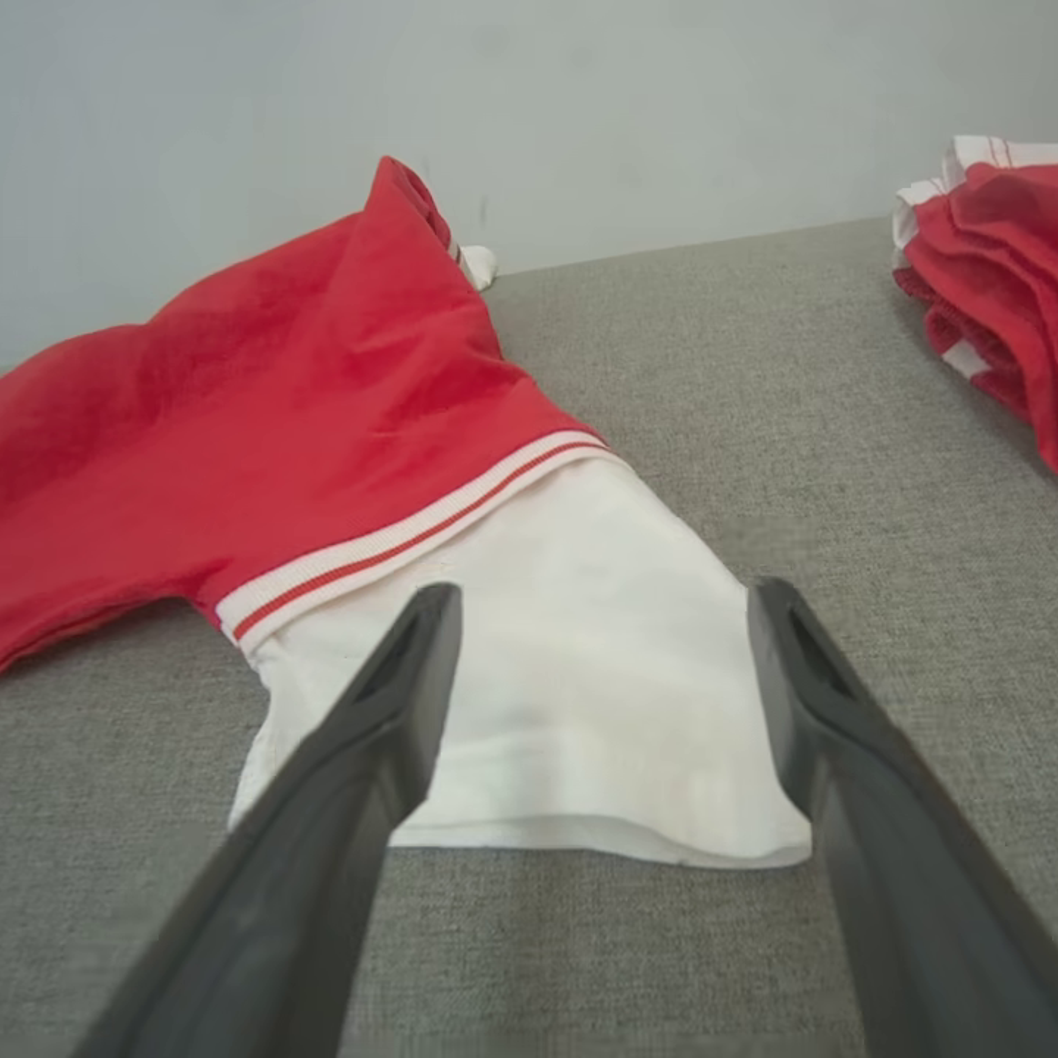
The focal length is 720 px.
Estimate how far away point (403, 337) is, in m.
0.25
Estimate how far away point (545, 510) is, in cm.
18.2
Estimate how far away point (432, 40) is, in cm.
45.9
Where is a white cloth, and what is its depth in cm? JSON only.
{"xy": [606, 754], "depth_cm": 14.7}
